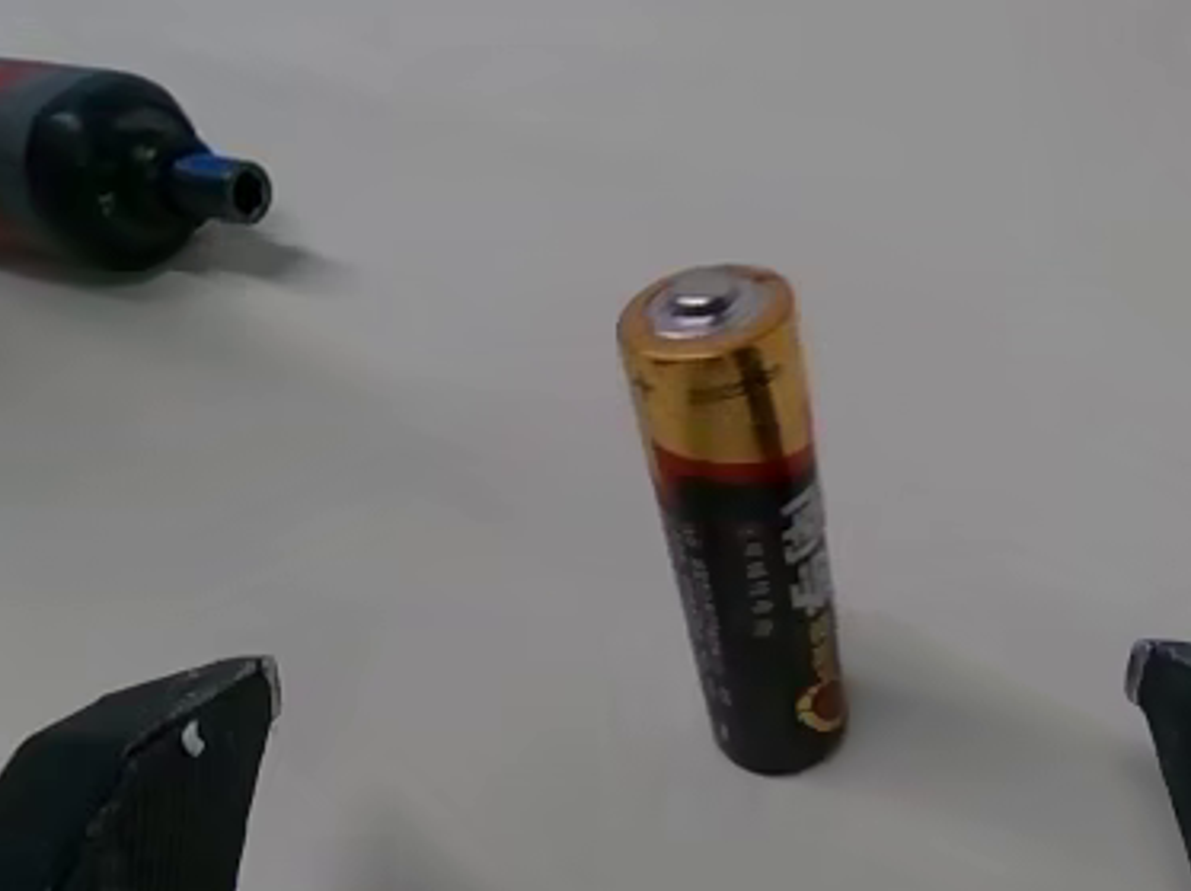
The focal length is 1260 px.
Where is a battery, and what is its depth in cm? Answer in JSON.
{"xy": [707, 340], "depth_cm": 9.4}
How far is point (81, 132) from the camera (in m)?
0.212
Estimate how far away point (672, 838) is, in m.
0.123
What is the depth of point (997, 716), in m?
0.125
